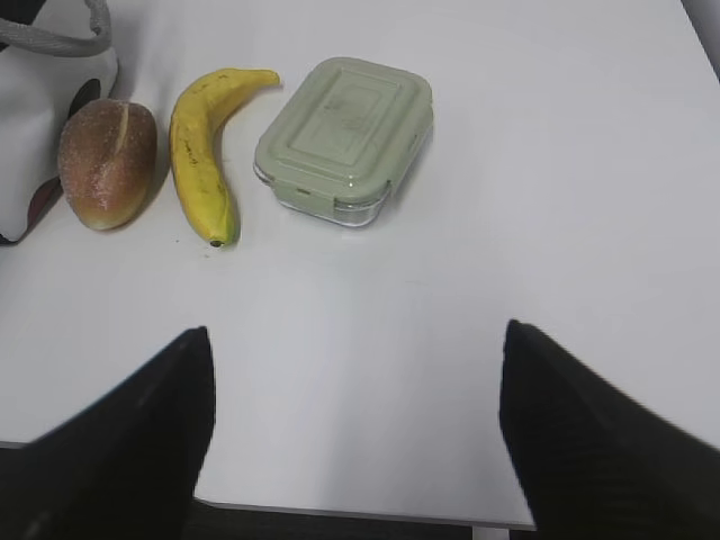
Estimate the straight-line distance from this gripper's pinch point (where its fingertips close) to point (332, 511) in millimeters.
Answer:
224

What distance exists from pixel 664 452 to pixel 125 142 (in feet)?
1.324

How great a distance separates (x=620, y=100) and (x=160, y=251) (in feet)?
1.344

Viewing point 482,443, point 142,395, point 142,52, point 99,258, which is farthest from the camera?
point 142,52

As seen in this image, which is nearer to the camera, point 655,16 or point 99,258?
point 99,258

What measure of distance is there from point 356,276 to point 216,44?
1.007 feet

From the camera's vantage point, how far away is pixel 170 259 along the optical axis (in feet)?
1.338

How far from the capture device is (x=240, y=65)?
53.2cm

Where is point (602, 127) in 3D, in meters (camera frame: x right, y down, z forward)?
(0.205, -0.104, 0.474)

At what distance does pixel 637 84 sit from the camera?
0.504m

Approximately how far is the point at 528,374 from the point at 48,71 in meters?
0.414

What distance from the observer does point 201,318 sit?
0.379 metres

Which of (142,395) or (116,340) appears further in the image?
(116,340)

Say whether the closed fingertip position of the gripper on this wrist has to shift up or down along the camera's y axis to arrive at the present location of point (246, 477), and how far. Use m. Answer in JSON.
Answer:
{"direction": "down", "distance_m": 0.106}

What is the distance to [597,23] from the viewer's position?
559 mm

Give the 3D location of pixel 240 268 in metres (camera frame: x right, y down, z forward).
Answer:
(-0.089, 0.014, 0.402)

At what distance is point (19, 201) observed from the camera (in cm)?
41.3

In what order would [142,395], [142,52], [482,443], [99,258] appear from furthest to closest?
1. [142,52]
2. [99,258]
3. [482,443]
4. [142,395]

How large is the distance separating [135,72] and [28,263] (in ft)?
0.717

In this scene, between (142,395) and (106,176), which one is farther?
(106,176)

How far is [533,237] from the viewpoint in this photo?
16.17 inches

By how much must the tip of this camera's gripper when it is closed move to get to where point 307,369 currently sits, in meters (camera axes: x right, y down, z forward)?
(-0.034, 0.052, 0.235)

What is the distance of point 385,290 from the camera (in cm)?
38.8

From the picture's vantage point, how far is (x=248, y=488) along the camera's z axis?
31.6cm

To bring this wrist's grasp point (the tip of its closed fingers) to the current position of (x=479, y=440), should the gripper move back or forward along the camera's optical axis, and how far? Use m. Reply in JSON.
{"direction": "forward", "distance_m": 0.207}

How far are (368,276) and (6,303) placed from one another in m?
0.254

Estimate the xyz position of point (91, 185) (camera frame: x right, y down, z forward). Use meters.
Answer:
(-0.190, -0.045, 0.390)
